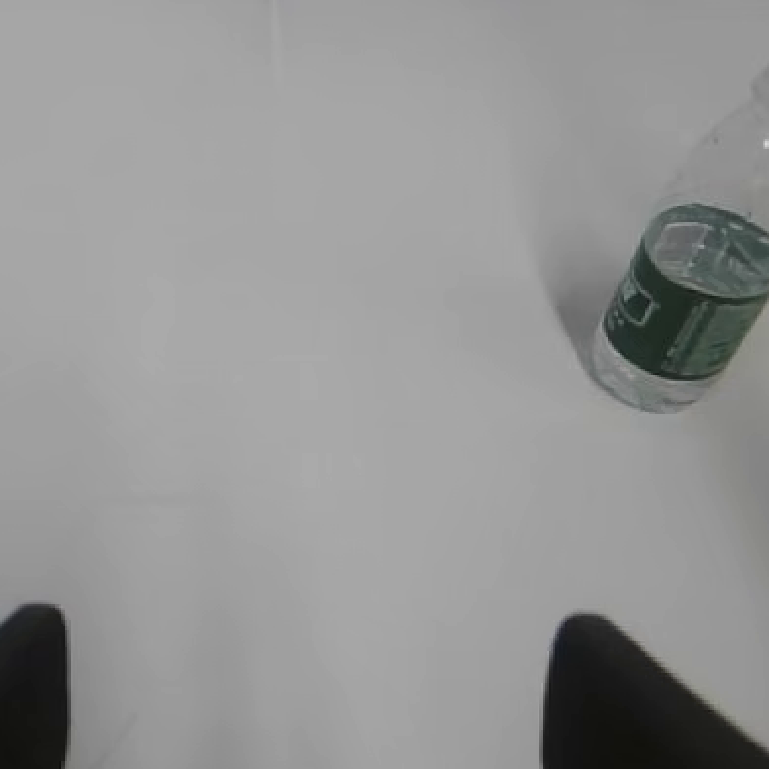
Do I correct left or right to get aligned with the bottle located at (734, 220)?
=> right
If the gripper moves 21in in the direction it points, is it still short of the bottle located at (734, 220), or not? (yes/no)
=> No.
